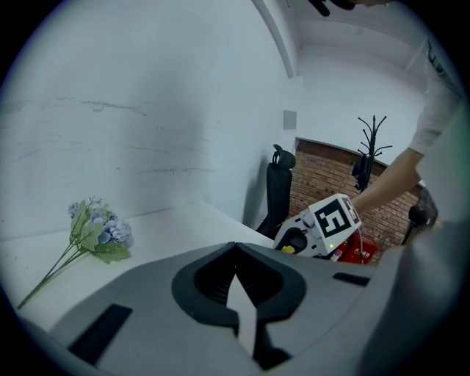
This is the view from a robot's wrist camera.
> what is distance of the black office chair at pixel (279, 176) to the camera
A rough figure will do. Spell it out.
Eight hundred thirty-nine millimetres
